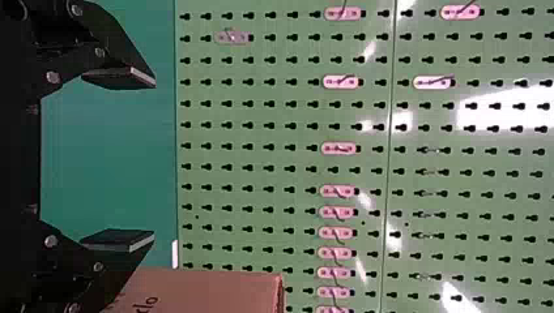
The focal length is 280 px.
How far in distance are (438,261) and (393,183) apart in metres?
0.239

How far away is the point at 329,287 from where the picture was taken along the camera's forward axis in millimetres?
752

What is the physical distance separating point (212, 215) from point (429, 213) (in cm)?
55.0

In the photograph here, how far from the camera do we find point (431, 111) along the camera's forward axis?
671mm

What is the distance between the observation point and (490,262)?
70.4 cm

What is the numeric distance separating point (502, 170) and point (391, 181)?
10.39 inches

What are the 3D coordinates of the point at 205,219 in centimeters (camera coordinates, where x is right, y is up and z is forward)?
(-18.5, -16.1, 73.9)

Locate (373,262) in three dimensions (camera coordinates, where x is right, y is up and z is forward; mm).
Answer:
(253, -273, 734)

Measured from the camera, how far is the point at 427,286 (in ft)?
2.452

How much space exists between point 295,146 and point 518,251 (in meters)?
0.605

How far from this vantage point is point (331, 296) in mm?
756

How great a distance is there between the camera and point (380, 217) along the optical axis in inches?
27.90

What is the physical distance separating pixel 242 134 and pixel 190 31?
11.38 inches

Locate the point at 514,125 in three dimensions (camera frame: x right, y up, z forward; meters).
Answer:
(0.560, 0.077, 0.658)

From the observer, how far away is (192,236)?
0.748 meters

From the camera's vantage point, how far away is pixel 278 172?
71.0 cm

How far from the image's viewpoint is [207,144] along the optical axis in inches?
29.49

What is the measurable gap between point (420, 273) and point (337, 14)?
2.265ft
